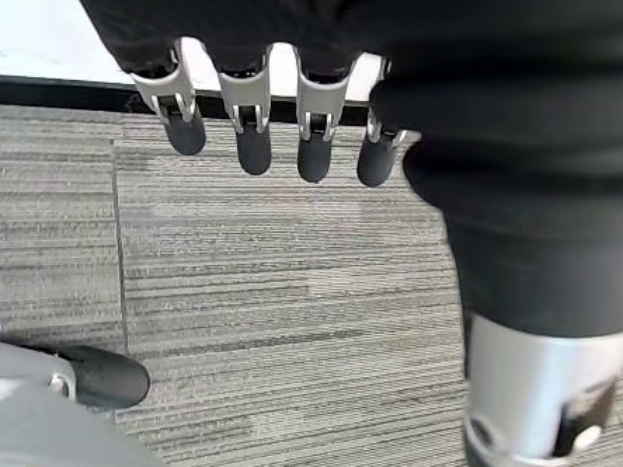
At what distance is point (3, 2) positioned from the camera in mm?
445

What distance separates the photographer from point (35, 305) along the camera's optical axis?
50.3cm

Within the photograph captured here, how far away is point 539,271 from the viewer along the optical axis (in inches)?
2.06

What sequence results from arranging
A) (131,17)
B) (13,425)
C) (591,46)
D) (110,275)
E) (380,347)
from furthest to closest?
(380,347) > (110,275) > (13,425) > (131,17) > (591,46)

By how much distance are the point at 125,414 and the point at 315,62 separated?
0.521 m

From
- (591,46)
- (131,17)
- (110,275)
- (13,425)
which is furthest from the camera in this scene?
(110,275)

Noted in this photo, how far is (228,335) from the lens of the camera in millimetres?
580

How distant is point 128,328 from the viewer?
0.535 metres

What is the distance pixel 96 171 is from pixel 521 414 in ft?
1.978

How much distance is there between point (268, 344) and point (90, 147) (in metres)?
0.354

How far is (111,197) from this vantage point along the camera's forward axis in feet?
1.861

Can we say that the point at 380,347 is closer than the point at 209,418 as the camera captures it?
No

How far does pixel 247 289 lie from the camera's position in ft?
1.987

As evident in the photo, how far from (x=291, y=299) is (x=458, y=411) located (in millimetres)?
325

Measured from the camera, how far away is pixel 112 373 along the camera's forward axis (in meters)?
0.492

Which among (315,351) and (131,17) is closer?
(131,17)

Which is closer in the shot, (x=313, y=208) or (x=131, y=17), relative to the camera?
(x=131, y=17)

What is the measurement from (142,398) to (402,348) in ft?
1.266

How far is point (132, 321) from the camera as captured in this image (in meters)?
0.539

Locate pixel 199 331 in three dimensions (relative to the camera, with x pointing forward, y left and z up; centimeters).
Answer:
(56.7, 14.9, -13.1)

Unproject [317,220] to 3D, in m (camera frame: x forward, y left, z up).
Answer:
(0.671, -0.010, 0.019)

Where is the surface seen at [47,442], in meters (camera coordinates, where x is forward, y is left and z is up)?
(0.172, 0.113, -0.089)

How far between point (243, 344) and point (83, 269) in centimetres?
22.7
